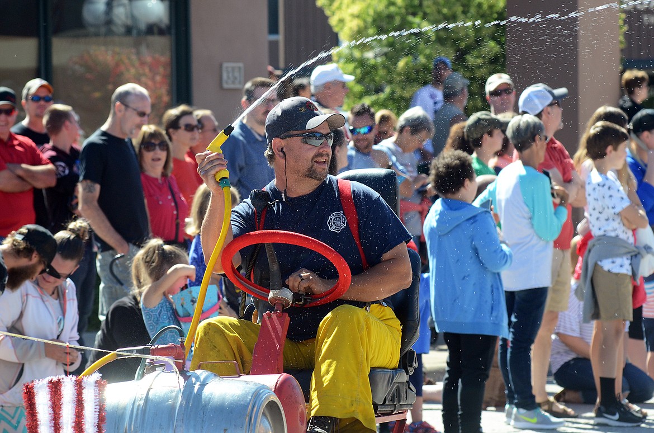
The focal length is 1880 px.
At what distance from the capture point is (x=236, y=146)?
45.9 feet

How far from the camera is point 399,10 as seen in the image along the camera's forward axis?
44.1m

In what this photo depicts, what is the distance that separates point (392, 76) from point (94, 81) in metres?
20.4

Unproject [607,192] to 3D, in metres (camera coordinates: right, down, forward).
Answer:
(1.99, -0.17, 13.33)

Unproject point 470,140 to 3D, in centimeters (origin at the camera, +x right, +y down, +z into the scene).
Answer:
(109, -57, 1427)

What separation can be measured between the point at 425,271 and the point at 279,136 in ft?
21.5

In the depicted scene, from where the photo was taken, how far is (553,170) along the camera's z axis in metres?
14.2

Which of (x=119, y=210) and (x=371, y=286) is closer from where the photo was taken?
(x=371, y=286)

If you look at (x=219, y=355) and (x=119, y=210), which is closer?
(x=219, y=355)

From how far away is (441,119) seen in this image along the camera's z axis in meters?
18.7

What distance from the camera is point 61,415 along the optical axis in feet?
20.4

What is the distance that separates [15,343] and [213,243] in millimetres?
2059

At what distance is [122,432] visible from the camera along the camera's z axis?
631 cm

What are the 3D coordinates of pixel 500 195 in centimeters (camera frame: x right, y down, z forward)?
(120, -14, 1302)

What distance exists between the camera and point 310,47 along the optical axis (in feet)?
223

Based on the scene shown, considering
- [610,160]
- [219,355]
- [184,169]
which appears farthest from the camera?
[184,169]

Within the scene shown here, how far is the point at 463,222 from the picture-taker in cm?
1175

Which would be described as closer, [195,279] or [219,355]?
[219,355]

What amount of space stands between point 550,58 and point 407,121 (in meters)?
4.67

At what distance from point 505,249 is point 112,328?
249cm

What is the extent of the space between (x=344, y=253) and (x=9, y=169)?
633 cm

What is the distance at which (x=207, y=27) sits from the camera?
2236 cm

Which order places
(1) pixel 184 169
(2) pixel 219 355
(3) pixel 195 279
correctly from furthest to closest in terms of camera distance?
(1) pixel 184 169
(3) pixel 195 279
(2) pixel 219 355
